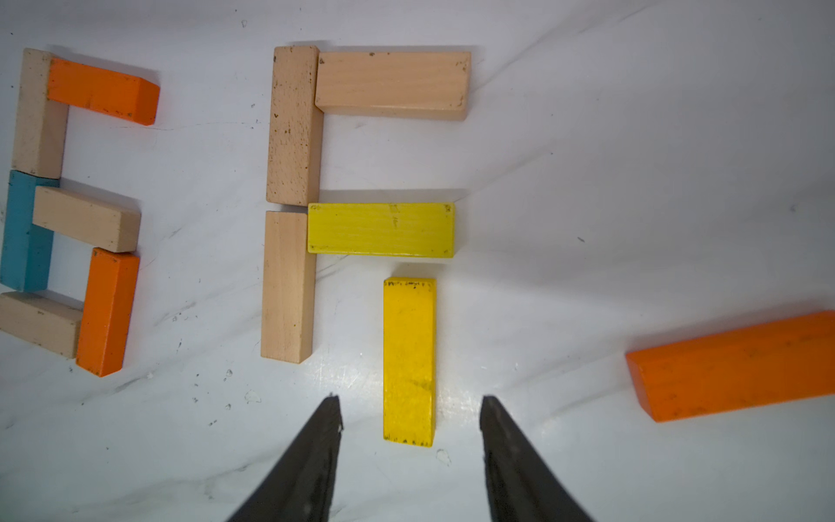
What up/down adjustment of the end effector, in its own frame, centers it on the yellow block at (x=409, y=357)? 39 mm down.
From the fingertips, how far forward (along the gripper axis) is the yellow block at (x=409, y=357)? Approx. 63 mm.
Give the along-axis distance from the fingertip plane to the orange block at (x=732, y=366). Approx. 37 mm.
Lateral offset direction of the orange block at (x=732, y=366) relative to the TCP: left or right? Right.
